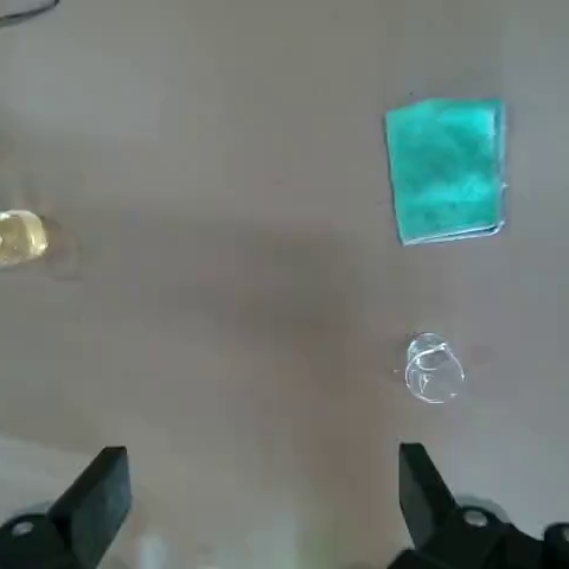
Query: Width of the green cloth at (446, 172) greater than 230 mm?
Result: no
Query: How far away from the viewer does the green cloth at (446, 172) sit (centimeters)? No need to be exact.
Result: 49 cm
